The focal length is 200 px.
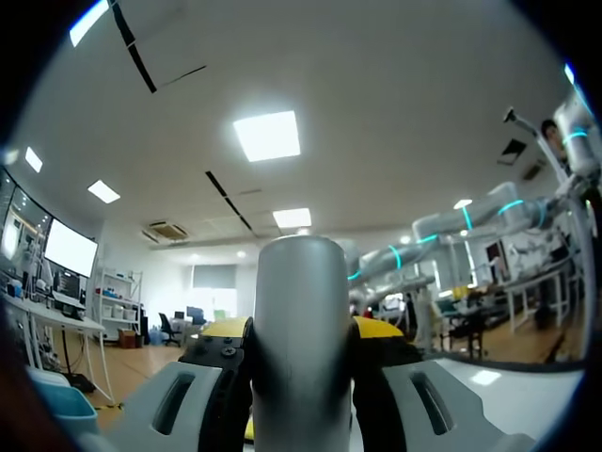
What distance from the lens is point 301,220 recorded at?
363.3cm

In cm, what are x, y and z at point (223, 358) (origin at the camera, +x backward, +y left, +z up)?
(-6.2, 3.2, -4.9)

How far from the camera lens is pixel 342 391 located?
6.9 centimetres

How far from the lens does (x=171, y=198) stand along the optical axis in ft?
8.393

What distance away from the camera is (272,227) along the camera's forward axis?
151.58 inches

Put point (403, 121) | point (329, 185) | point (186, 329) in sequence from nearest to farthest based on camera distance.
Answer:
point (403, 121), point (329, 185), point (186, 329)

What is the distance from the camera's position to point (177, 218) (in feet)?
10.306

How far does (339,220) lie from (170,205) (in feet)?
10.041

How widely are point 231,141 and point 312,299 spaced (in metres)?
2.178

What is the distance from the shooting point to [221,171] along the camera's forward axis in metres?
2.256

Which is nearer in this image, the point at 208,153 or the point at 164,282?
the point at 208,153

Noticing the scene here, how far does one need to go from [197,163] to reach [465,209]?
8.266ft

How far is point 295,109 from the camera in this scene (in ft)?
5.222

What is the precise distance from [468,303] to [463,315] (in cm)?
80.8

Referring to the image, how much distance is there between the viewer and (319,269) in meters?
0.087

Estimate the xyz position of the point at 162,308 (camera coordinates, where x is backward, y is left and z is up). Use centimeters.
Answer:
(-406.9, 386.8, -202.7)

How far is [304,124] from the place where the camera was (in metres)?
1.767

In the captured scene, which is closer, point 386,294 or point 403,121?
point 386,294

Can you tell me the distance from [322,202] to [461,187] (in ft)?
8.573

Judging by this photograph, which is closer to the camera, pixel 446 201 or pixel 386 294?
pixel 386 294

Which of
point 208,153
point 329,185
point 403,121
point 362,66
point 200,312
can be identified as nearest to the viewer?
point 362,66

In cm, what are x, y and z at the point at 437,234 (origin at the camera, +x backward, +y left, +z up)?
(-65.4, -51.3, -0.7)

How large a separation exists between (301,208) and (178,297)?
4601mm
